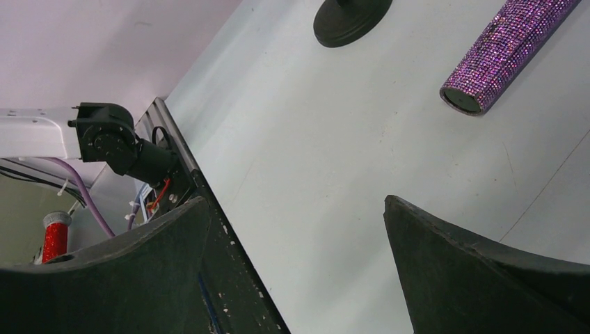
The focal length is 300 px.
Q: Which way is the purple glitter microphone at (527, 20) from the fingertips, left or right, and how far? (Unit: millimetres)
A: 161 mm right
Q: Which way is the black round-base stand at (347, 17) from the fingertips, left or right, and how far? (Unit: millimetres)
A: 62 mm right
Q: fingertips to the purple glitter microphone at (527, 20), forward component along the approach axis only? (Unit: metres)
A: 0.130 m
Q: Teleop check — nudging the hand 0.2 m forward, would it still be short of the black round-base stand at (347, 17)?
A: yes
